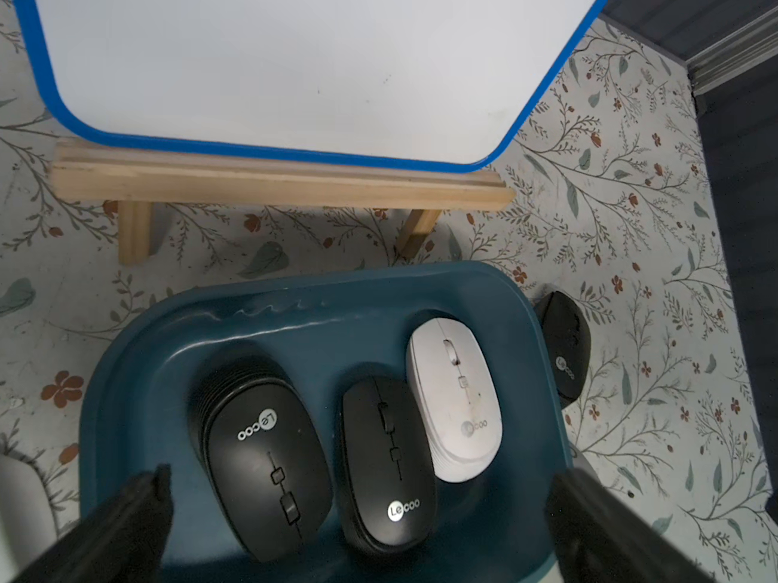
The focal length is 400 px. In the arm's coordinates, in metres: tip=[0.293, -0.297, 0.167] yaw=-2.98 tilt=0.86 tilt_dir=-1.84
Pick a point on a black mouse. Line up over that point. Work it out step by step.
Black mouse: at (265, 457)
Spot straight below the gripper: (249, 438)
Offset right in the picture ≈ 0.009 m
Offset up in the picture ≈ -0.009 m
Picture right, in the arm's axes = (cos(yaw), sin(yaw)) = (cos(-2.98), sin(-2.98)) = (-0.987, -0.161)
Picture up, in the arm's axes = (-sin(yaw), cos(yaw)) = (0.161, -0.987)
Move = offset right × picture right + offset up × picture up = 0.009 × (-0.987, -0.161) + (-0.009) × (0.161, -0.987) = (-0.010, 0.007) m
Target = tip + move = (0.293, -0.297) + (-0.010, 0.007) = (0.283, -0.290) m
Length of the move = √((-0.010)² + 0.007²) = 0.012 m
Lined up before the move (within 0.02 m)? 0.012 < 0.02, so yes
